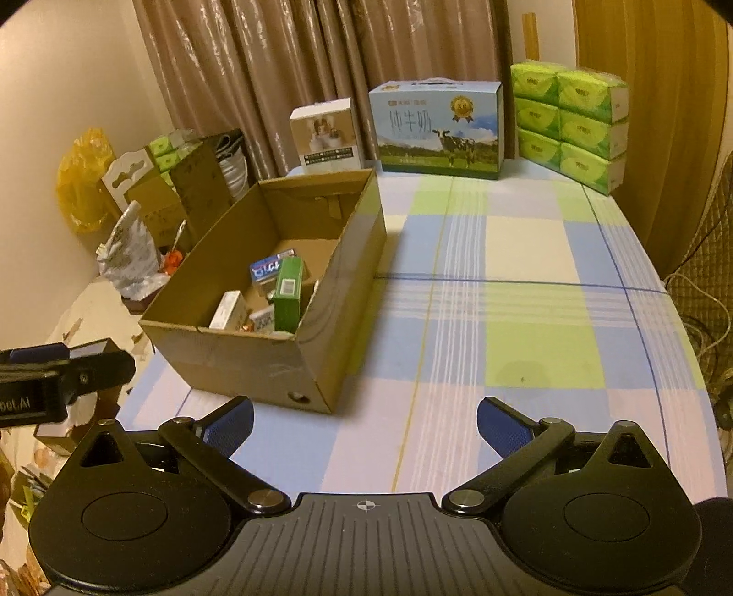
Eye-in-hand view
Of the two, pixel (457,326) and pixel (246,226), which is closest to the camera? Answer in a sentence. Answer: In this photo, of pixel (457,326) and pixel (246,226), the one closer to the camera is pixel (457,326).
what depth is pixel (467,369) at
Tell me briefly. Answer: Pixel (467,369) has a depth from the camera of 37.4 centimetres.
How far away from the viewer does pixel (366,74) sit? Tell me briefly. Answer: Along the camera's viewing axis, pixel (366,74) is 129.4 centimetres out.
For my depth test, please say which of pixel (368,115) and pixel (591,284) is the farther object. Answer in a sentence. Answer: From the camera's viewpoint, the farther of pixel (368,115) and pixel (591,284) is pixel (368,115).
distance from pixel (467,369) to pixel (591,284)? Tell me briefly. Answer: The 3D distance between pixel (467,369) and pixel (591,284) comes to 24.6 centimetres.
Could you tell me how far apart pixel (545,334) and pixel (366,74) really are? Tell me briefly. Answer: distance from pixel (545,334) to pixel (366,74) is roughly 147.3 centimetres
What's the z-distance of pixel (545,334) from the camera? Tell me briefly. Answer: The depth of pixel (545,334) is 38.3 centimetres.
